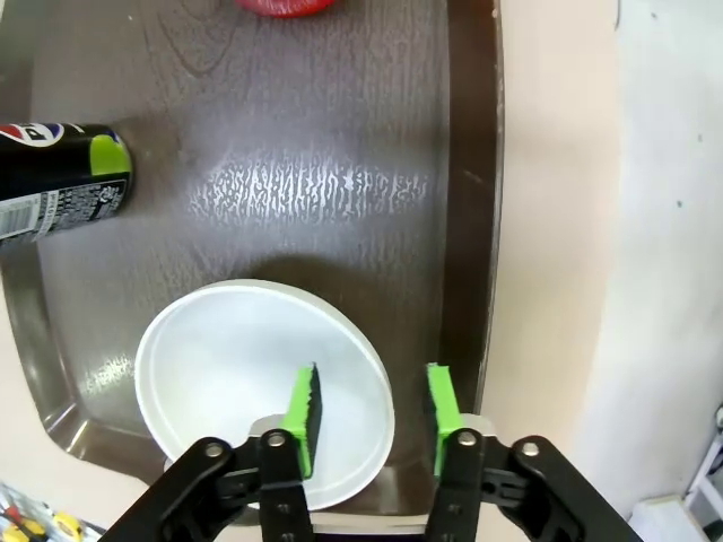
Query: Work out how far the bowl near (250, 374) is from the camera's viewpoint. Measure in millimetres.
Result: ~178 millimetres
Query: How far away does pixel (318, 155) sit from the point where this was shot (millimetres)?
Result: ~179 millimetres
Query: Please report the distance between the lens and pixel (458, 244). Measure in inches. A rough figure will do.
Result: ~7 inches
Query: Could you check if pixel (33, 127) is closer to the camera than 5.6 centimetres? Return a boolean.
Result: false
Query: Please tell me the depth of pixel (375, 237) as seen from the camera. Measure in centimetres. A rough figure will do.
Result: ~19 centimetres
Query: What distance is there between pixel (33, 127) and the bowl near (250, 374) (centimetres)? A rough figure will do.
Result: ~15 centimetres
